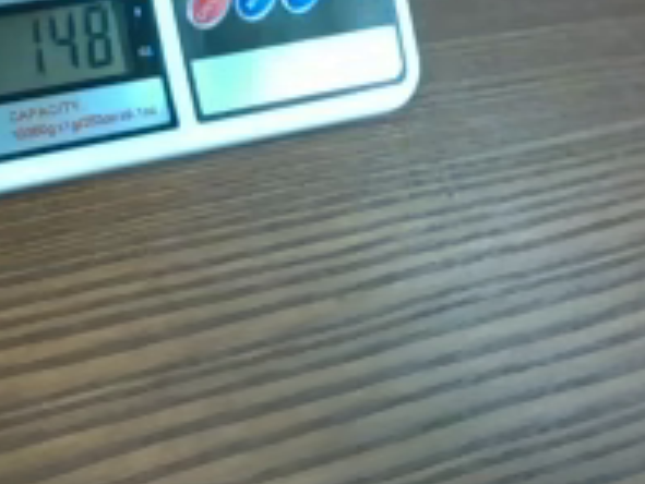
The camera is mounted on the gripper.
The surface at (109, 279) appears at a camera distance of 276 millimeters.
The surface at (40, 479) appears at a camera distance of 259 millimeters.
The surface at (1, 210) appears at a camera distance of 264 millimeters.
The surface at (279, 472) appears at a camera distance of 292 millimeters.
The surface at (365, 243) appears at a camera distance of 316 millimeters.
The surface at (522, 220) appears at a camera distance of 345 millimeters.
